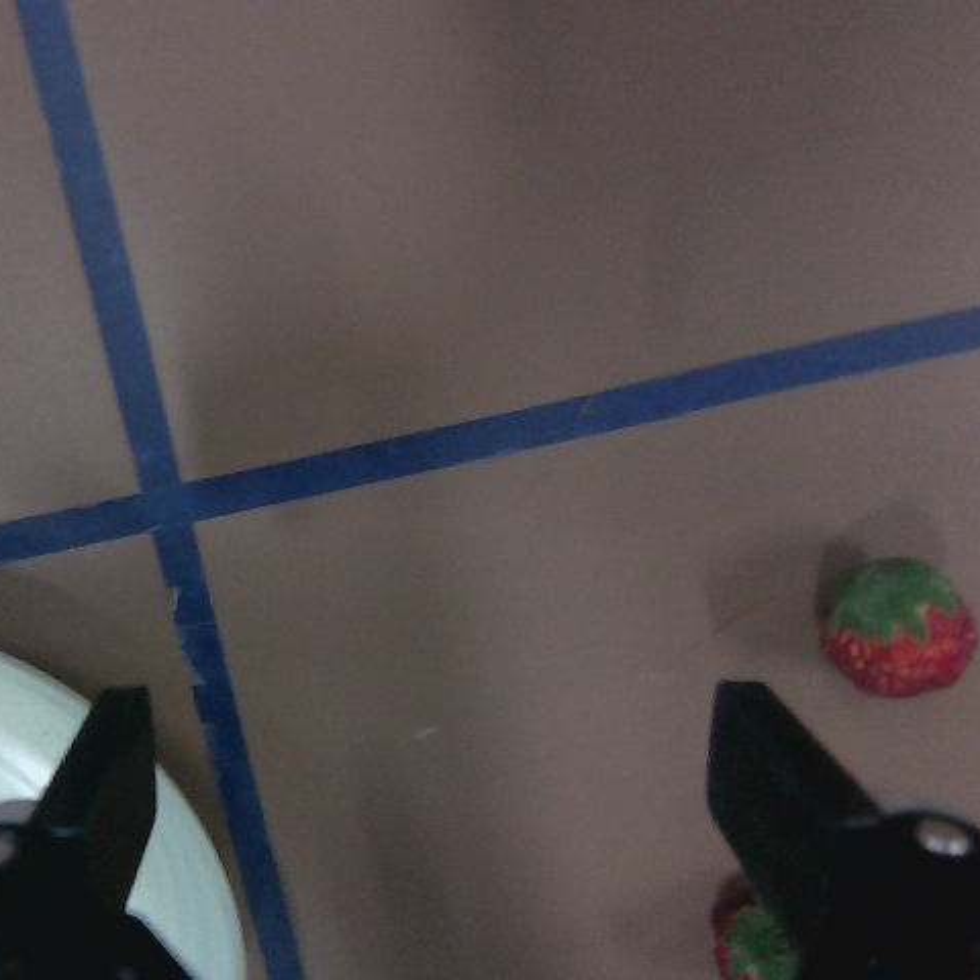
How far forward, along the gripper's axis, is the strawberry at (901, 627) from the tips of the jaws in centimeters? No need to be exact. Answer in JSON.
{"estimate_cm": 6}

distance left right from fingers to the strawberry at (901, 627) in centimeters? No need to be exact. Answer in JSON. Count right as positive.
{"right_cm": 11}

